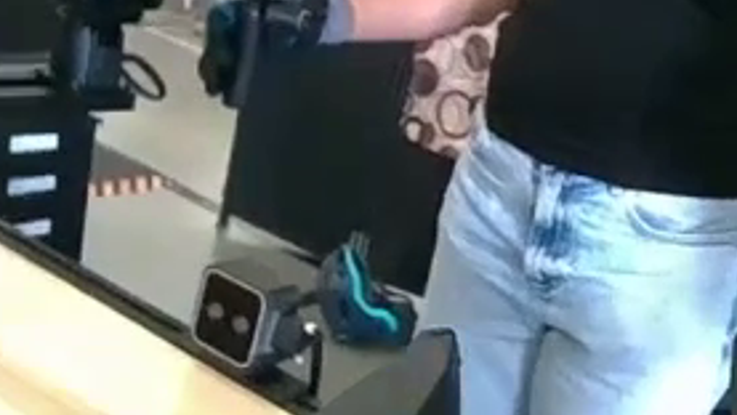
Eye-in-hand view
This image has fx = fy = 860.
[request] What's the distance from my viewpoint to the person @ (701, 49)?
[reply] Its depth is about 68.4 cm.
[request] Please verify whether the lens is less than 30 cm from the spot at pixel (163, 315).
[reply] Nope
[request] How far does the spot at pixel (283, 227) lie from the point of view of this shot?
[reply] I'd estimate 275.2 cm.
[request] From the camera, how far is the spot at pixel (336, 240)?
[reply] I'd say 265.2 cm.
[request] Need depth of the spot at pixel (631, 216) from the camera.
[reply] It's 73.5 cm away.
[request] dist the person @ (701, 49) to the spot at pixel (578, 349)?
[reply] 29.9 cm or so.
